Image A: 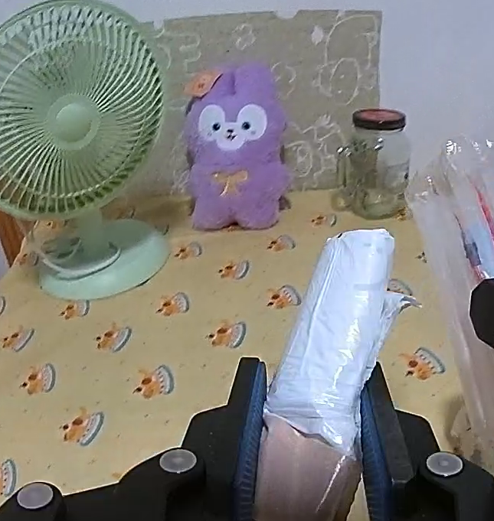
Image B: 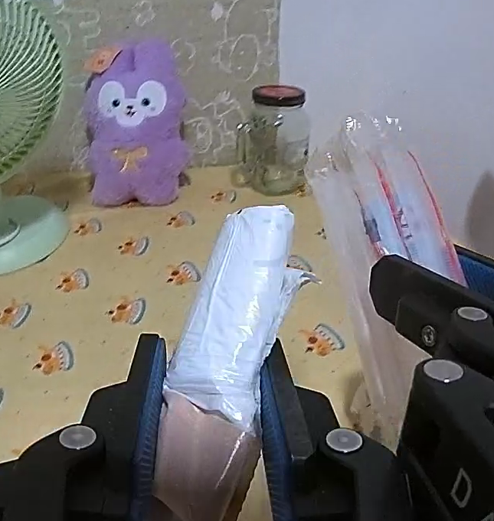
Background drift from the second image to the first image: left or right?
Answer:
right
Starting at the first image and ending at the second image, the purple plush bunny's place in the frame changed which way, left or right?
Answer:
left
